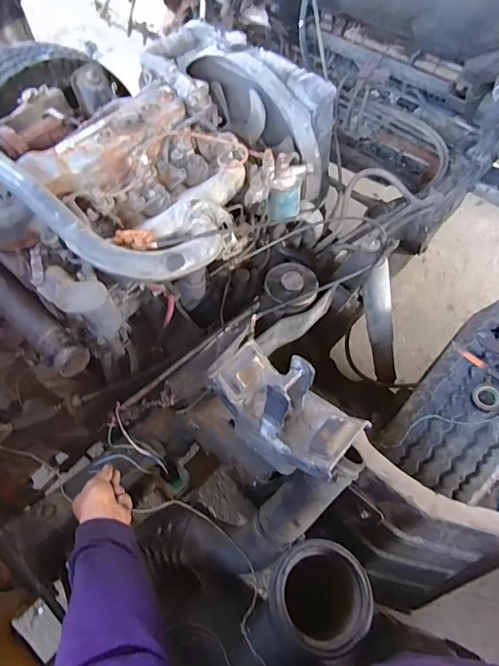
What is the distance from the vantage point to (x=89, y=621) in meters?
0.412

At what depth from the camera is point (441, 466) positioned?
757 mm

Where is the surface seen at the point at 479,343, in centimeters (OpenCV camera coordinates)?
(43.1, 2.1, 80.3)

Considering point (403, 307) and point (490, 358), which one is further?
point (403, 307)

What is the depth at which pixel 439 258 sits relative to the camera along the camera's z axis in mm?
1776

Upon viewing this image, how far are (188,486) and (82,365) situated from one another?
1.215 ft

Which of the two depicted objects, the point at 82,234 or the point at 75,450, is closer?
the point at 82,234

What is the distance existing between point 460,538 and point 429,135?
1.256 meters

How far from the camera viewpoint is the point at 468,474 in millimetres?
744

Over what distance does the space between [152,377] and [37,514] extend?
34.9 cm

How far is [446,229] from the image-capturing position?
6.033 ft

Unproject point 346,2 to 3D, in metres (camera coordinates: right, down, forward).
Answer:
(0.263, -0.899, 1.195)

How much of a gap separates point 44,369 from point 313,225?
2.303 feet

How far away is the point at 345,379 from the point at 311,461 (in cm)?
74.0

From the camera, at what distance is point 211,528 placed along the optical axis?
2.361 ft

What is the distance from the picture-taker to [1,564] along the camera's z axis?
61.8 cm

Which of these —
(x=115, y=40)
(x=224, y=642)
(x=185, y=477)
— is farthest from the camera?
(x=115, y=40)

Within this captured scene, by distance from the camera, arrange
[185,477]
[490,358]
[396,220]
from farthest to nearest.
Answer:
[396,220]
[185,477]
[490,358]

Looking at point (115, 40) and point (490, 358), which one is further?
point (115, 40)

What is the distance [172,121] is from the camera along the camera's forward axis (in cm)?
92.1

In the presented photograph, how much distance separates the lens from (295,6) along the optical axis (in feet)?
4.175

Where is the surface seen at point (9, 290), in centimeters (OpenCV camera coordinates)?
(-46.0, -8.1, 82.0)

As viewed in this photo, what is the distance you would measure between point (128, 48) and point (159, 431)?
2.408 metres
